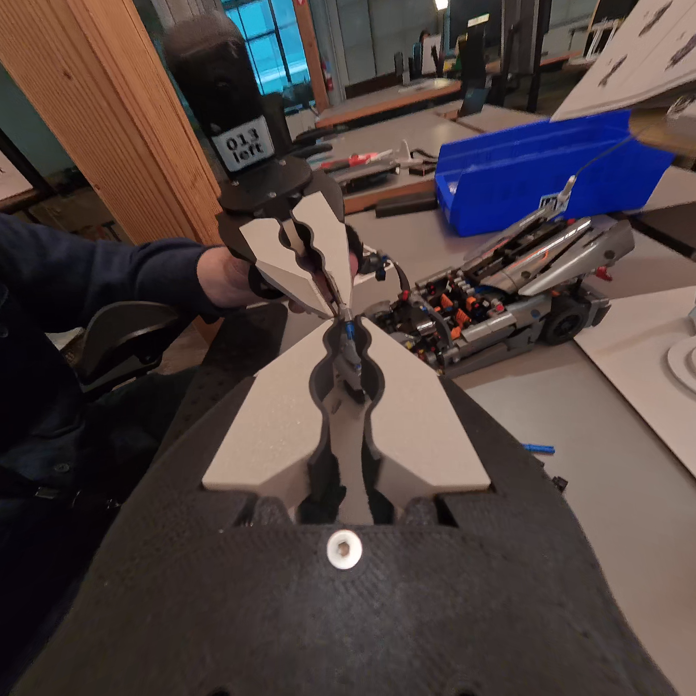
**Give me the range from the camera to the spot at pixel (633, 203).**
About 437 mm.

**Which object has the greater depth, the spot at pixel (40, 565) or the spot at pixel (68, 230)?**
The spot at pixel (68, 230).

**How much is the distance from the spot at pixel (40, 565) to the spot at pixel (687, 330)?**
About 635 mm.

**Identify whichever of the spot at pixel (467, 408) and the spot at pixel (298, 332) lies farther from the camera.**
The spot at pixel (298, 332).

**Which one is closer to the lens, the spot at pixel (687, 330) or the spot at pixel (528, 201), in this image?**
The spot at pixel (687, 330).

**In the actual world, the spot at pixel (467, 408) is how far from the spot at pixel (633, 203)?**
About 578 mm.

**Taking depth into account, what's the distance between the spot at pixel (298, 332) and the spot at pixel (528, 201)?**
About 399 mm.

